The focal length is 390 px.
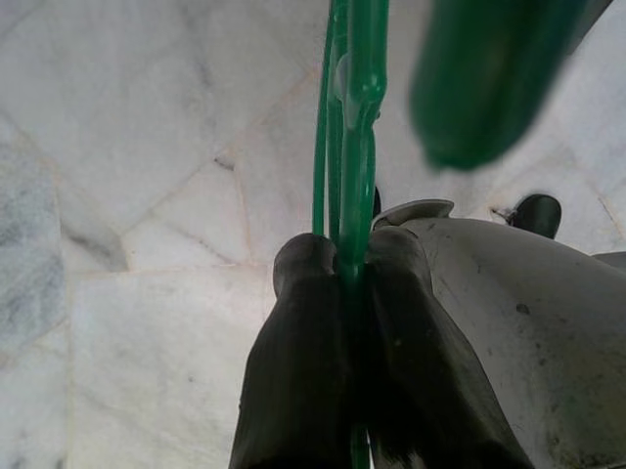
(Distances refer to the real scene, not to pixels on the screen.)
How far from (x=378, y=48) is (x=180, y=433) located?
78.2 centimetres

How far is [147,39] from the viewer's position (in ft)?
1.926

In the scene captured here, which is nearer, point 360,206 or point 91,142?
point 360,206

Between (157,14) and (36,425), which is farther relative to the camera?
(36,425)

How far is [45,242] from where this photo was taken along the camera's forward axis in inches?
25.55

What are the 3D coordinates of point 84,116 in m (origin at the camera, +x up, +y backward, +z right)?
(0.193, -0.613, -0.362)

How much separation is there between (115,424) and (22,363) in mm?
194

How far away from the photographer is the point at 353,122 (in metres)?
0.068

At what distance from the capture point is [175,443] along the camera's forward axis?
0.704 metres

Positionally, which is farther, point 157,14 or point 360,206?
point 157,14

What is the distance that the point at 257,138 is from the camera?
607mm

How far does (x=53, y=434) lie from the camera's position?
70.6 centimetres

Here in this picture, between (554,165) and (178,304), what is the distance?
24.92 inches

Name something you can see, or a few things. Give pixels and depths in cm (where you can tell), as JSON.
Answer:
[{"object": "pale floor tiles", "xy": [127, 148], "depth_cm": 61.9}, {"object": "green hanger", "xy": [351, 148]}]

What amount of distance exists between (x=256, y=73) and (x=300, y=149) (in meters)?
0.129

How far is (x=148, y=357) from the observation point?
0.677 metres

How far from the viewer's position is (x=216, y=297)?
0.659 m

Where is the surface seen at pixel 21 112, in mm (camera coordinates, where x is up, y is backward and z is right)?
(201, -617, -465)
